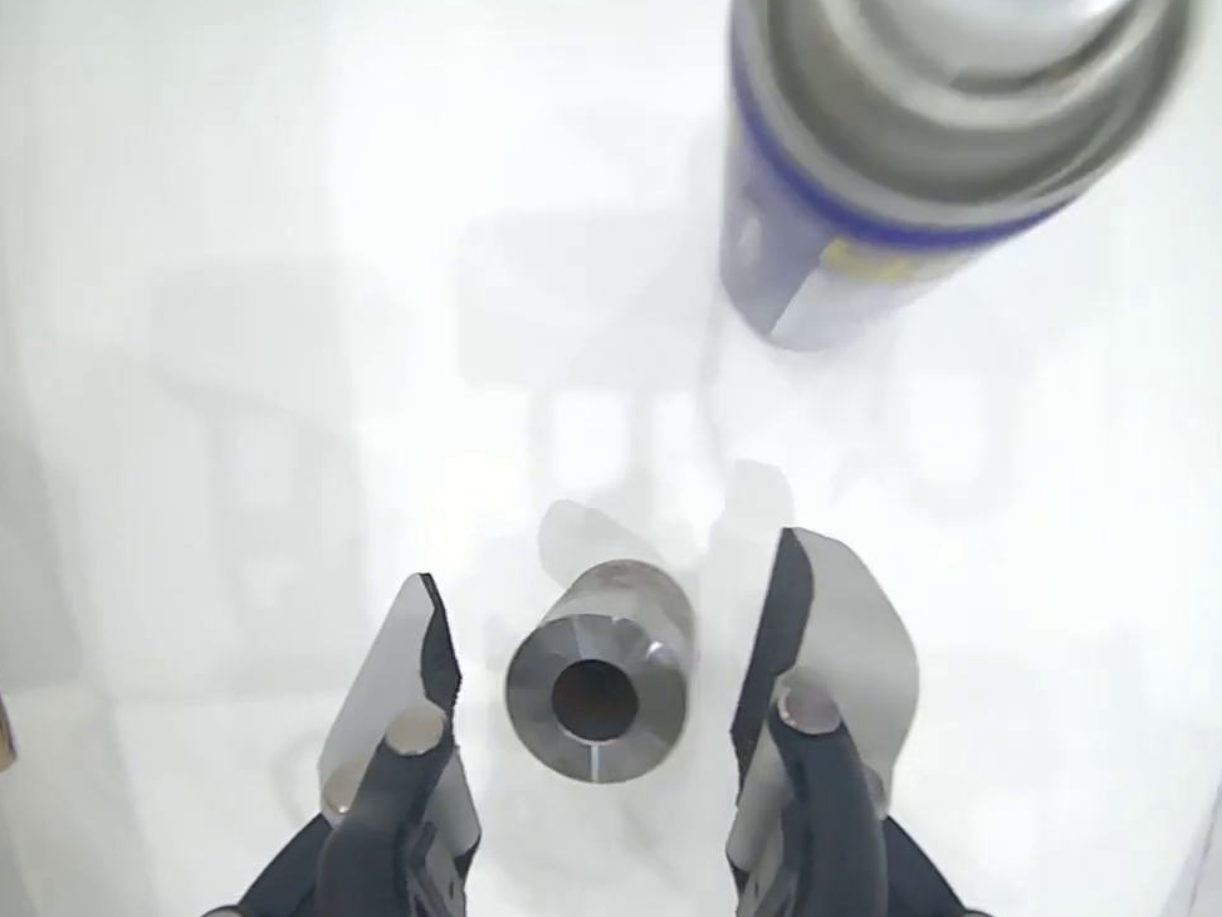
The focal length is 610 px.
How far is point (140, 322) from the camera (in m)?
0.170
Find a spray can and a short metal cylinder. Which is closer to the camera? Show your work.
Spray can: pixel (944, 62), depth ≈ 4.6 cm
Short metal cylinder: pixel (599, 684), depth ≈ 12.6 cm
Compare the depths: 4.6 < 12.6
Answer: spray can
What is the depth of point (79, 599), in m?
0.200
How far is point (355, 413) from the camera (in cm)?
16.7
